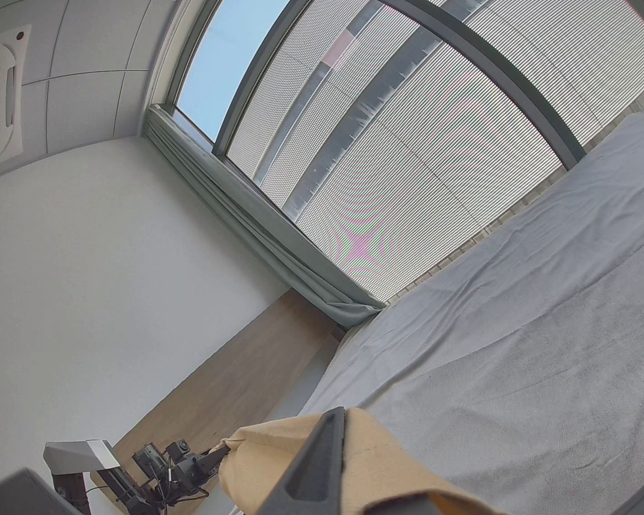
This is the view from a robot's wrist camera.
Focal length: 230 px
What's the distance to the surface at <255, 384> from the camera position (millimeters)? 1005 mm
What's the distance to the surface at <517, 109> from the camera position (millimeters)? 757 mm
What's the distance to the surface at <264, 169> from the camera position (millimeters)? 1517 mm
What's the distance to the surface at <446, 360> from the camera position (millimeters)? 484 mm
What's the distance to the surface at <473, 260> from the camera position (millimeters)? 814 mm
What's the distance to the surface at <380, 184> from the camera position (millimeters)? 1180 mm
